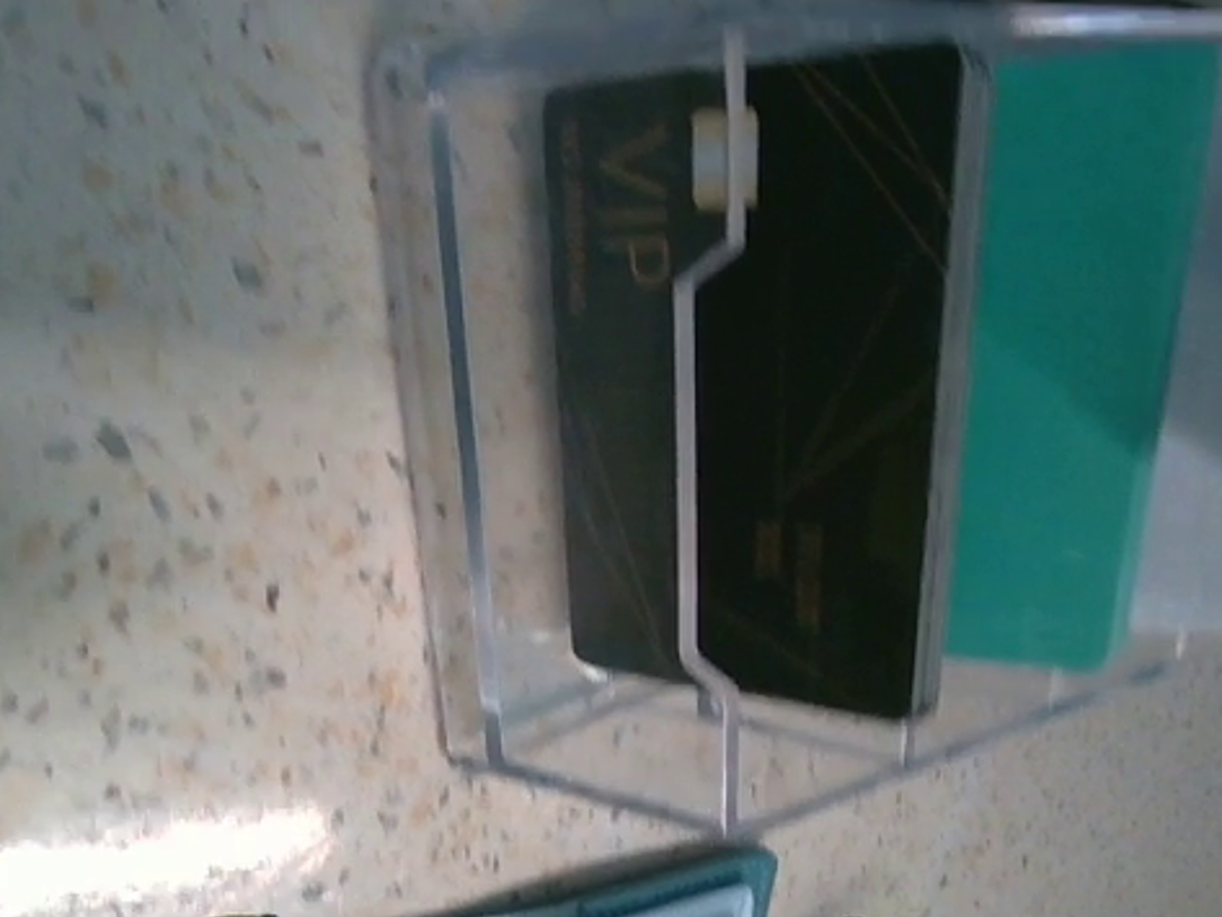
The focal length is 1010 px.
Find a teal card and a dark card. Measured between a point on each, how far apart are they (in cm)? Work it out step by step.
Teal card: pixel (1099, 138), depth ≈ 12.3 cm
Dark card: pixel (817, 331), depth ≈ 12.7 cm
Offset in the image plane ≈ 4.1 cm
Depth offset = 12.7 − 12.3 = 0.4 cm
Total distance = √(offset in the image plane² + depth offset²) = √(4.1² + 0.4²) = 4.1 cm
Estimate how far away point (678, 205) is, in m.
0.130
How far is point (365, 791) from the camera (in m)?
0.156
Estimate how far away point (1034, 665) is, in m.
0.147
